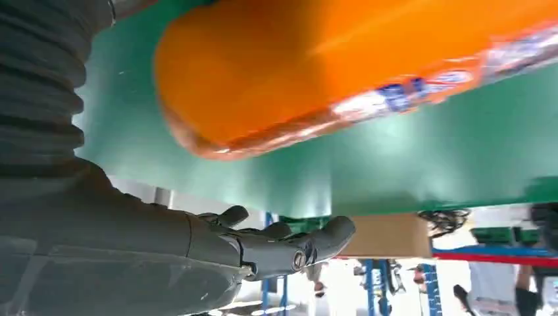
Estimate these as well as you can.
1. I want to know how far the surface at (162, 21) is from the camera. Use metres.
Roughly 0.161 metres.
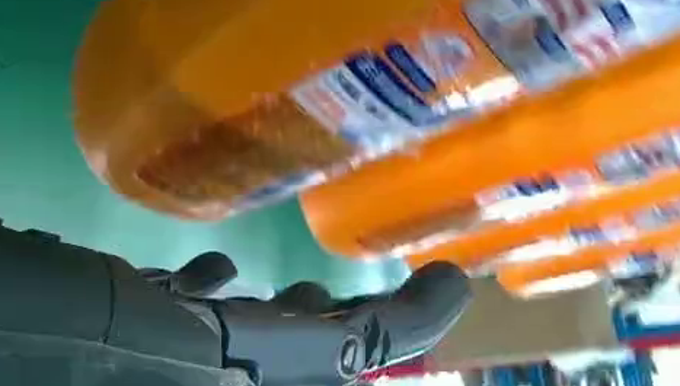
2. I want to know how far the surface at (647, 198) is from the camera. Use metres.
Roughly 0.296 metres.
